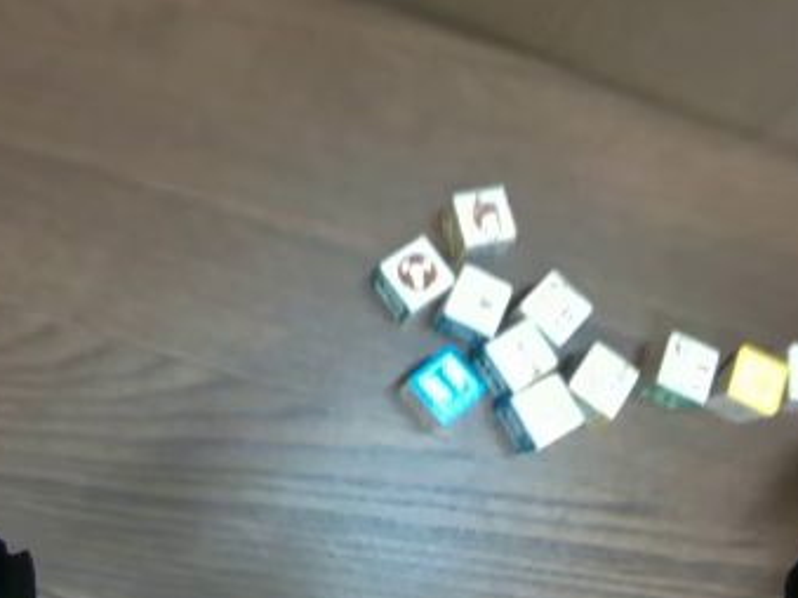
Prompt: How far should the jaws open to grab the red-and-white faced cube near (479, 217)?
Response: The real width of the red-and-white faced cube near (479, 217) is roughly 3.9 cm.

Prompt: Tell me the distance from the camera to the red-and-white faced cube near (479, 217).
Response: From the viewpoint of this photo, the red-and-white faced cube near (479, 217) is 41.7 cm away.

